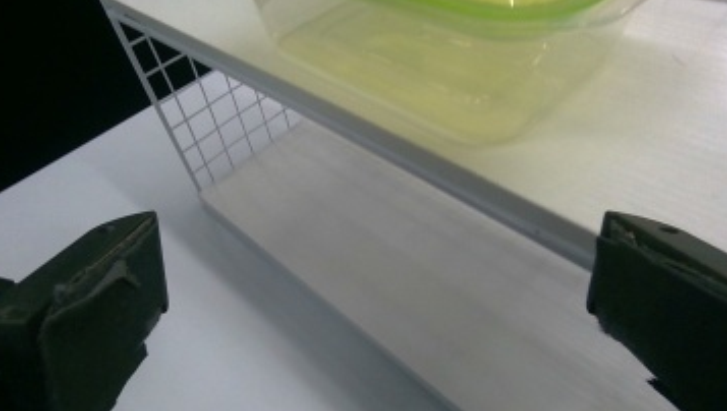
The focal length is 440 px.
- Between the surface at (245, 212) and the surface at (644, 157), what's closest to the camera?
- the surface at (644, 157)
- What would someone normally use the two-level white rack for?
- Storing or organizing items
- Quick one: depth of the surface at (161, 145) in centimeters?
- 49 centimeters
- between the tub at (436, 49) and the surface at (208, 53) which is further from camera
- the surface at (208, 53)
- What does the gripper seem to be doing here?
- The open gripper is positioned in front of a shelf rack, perhaps to pick up or place something, though the exact task isn't clear.
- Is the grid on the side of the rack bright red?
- No, it's white or pale grey.
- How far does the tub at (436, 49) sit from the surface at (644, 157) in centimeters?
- 7 centimeters
